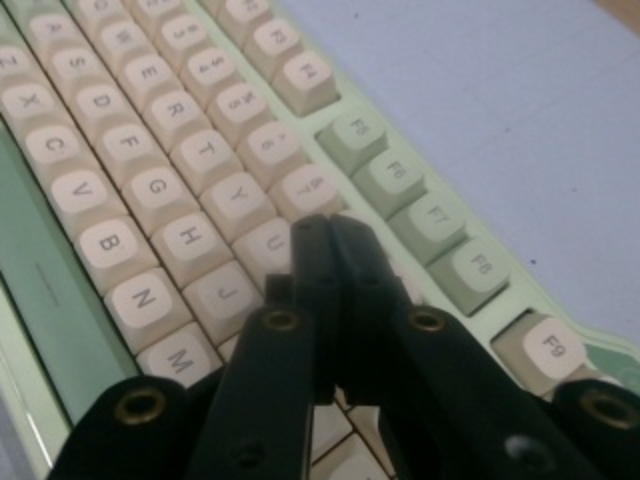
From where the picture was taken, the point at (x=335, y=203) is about 13.1 cm away.
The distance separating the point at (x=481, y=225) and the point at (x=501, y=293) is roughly 2.1 cm.
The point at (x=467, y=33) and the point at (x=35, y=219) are 23.9 cm apart.
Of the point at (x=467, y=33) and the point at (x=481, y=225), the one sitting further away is the point at (x=467, y=33).
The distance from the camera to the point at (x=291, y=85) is 14.9 cm.
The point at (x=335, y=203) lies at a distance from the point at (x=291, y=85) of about 4.8 cm.
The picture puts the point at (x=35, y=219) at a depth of 11.4 cm.
